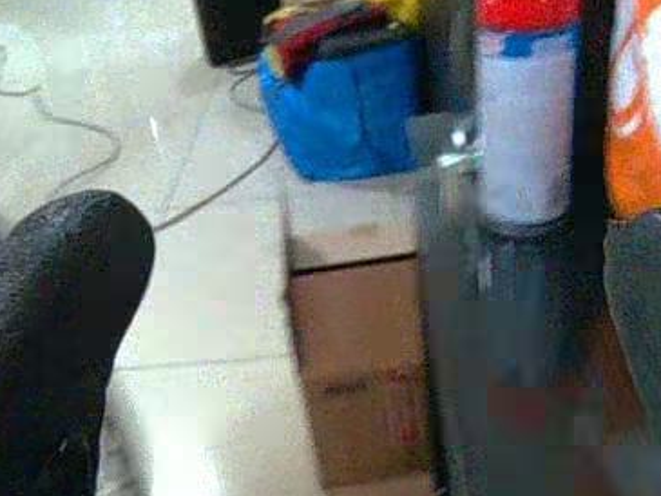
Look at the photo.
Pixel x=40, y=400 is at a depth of 71 millimeters.
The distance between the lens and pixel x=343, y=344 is 915 millimeters.
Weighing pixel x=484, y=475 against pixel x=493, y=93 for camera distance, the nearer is pixel x=484, y=475.
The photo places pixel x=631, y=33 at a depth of 375 millimeters.
